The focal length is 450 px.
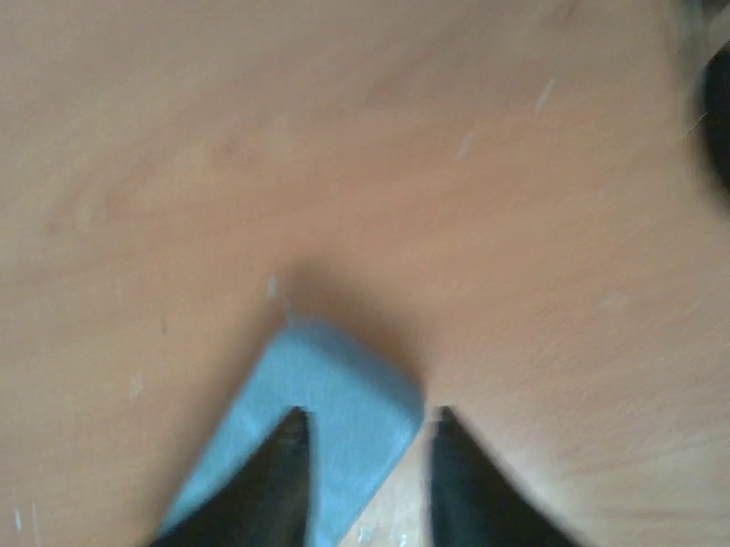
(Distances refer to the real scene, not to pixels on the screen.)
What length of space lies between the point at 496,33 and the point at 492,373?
13.8cm

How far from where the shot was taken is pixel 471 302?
18.8cm

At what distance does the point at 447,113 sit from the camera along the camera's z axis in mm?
180

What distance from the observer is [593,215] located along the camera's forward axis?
176mm

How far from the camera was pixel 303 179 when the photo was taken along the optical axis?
0.635 feet

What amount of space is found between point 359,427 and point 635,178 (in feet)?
0.47

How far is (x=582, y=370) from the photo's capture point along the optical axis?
18.3cm

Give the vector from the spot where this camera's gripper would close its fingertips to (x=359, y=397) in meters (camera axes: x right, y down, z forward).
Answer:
(-0.003, 0.015, 0.073)

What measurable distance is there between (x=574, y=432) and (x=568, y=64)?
149 millimetres

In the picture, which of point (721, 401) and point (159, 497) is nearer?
point (721, 401)

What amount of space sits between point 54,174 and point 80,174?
0.01m

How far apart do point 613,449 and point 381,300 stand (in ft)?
0.38

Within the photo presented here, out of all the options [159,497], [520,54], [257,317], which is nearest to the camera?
[520,54]

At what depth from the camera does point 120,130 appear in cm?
20.5

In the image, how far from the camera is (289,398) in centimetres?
17.3

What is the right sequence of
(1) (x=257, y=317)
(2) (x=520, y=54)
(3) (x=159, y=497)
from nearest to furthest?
(2) (x=520, y=54) → (1) (x=257, y=317) → (3) (x=159, y=497)

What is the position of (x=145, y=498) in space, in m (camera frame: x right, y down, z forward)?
(-0.113, 0.117, 0.227)

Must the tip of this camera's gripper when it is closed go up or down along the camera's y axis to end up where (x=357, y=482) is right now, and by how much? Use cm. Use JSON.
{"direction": "down", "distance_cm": 4.8}

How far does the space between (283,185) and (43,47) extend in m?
0.13

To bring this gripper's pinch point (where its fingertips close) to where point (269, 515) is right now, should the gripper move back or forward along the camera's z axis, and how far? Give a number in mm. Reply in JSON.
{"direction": "back", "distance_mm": 38}

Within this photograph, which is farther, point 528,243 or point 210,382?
point 210,382

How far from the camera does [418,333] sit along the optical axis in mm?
193

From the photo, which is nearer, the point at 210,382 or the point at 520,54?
the point at 520,54

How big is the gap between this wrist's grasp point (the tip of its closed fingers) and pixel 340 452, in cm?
8.3

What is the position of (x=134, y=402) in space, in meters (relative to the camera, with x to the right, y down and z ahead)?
(-0.115, 0.066, 0.221)

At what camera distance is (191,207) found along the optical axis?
20.4 centimetres

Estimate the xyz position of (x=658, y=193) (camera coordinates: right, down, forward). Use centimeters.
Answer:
(11.4, -3.0, 17.1)
